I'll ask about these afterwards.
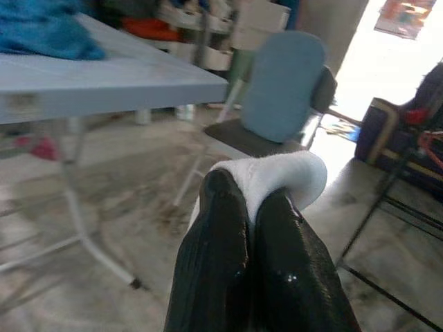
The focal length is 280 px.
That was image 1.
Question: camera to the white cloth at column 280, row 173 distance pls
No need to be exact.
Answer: Maybe 8 centimeters.

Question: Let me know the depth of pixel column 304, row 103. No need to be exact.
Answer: 108 centimeters.

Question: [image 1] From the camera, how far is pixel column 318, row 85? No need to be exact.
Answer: Its depth is about 110 centimeters.

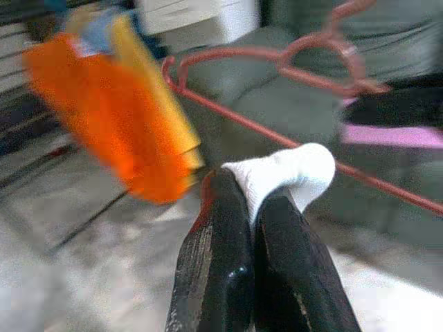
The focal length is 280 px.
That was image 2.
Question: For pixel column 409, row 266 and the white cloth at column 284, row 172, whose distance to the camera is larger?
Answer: That would be pixel column 409, row 266.

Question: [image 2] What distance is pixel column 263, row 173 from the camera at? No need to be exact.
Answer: 8 centimeters, roughly.

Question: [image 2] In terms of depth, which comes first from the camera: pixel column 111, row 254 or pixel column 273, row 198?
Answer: Looks like pixel column 273, row 198.

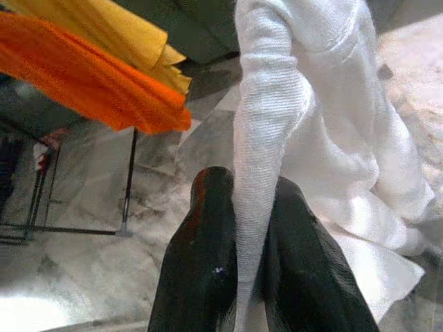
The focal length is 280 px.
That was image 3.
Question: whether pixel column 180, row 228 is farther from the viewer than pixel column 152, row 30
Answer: no

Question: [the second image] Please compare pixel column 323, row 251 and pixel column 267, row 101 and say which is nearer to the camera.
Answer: I'd say pixel column 323, row 251.

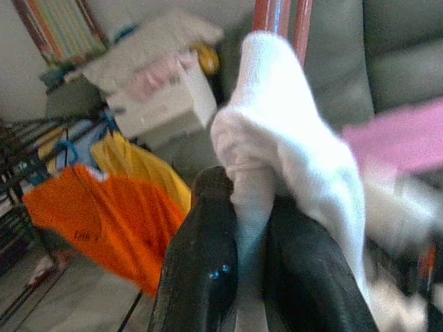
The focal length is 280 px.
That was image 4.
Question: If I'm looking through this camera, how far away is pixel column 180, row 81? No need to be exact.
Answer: 108 centimeters, roughly.

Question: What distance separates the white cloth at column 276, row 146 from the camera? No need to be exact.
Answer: Maybe 6 centimeters.

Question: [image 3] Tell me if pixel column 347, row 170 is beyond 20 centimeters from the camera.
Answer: no

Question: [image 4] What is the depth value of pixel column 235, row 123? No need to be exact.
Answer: Around 7 centimeters.

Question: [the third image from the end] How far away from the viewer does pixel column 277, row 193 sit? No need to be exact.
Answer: The depth is 8 centimeters.

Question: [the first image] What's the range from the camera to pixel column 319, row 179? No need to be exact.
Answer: Somewhere near 9 centimeters.

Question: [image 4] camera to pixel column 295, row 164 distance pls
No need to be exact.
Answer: Close to 6 centimeters.

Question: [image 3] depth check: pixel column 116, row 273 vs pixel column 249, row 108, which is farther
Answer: That would be pixel column 116, row 273.

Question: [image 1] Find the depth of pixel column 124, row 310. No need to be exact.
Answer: Its depth is about 84 centimeters.

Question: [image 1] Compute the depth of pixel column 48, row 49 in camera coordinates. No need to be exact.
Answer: It's roughly 46 centimeters from the lens.

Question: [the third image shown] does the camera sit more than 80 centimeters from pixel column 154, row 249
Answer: yes

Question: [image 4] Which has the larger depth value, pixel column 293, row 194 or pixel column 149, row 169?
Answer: It would be pixel column 149, row 169.

